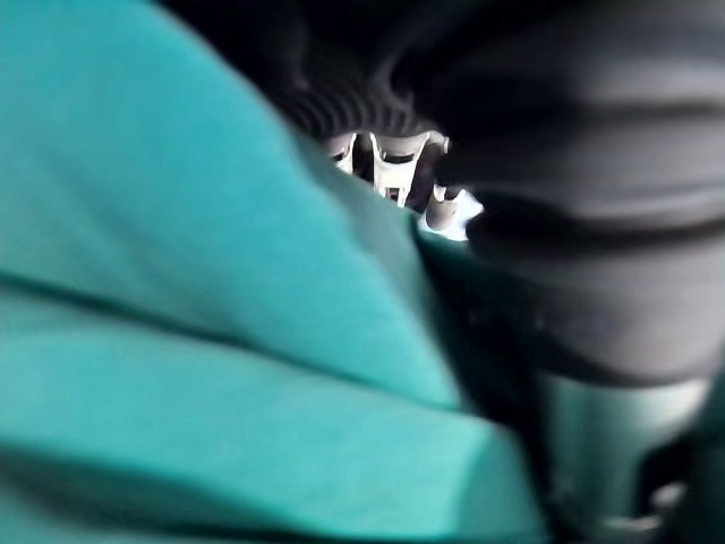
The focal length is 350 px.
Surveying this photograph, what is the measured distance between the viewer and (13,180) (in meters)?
0.051

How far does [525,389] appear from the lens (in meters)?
0.076

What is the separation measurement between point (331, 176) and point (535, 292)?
4.1cm

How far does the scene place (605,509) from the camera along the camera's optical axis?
0.068 meters

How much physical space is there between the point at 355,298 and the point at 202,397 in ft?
0.098

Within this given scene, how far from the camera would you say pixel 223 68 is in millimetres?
51

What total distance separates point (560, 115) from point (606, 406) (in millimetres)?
47

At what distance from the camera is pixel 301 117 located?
0.074 m

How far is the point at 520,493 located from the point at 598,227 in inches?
1.94

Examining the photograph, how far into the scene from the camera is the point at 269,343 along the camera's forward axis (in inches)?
2.50

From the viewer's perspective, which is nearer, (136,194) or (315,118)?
(136,194)

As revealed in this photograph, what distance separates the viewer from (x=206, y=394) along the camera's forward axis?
5.9 cm

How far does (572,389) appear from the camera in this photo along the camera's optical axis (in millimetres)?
61

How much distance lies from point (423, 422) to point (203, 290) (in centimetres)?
4.5

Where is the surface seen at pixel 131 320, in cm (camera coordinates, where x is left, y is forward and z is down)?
(4.3, 6.4, 0.5)

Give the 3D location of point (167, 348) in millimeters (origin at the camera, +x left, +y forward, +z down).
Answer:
(35, 61, 10)

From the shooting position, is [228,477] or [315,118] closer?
[228,477]

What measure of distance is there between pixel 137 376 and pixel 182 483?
0.018 meters

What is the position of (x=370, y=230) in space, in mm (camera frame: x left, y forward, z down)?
(0, 66, -12)

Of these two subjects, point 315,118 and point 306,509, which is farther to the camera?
point 315,118

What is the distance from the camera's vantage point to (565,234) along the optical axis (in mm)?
53
